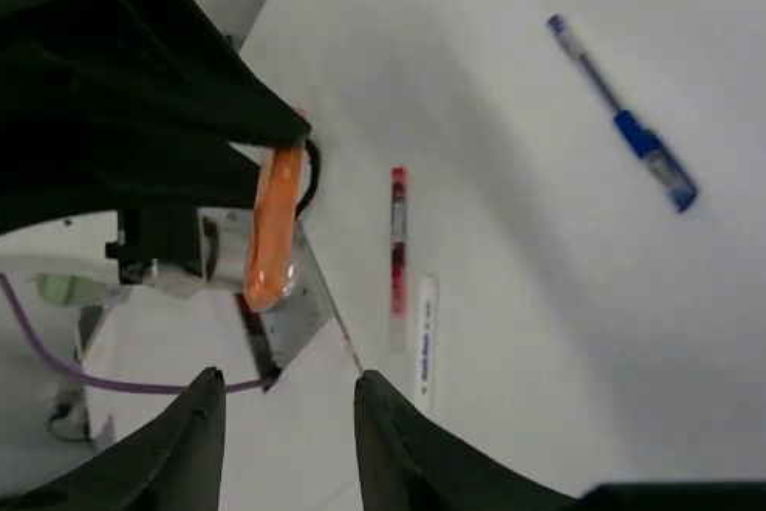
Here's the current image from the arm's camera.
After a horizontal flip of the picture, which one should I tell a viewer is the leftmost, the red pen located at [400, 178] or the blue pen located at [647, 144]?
the blue pen

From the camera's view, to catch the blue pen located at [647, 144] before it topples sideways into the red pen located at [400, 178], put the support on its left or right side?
left

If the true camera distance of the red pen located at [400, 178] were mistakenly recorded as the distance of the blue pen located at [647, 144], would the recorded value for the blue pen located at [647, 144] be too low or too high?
too high

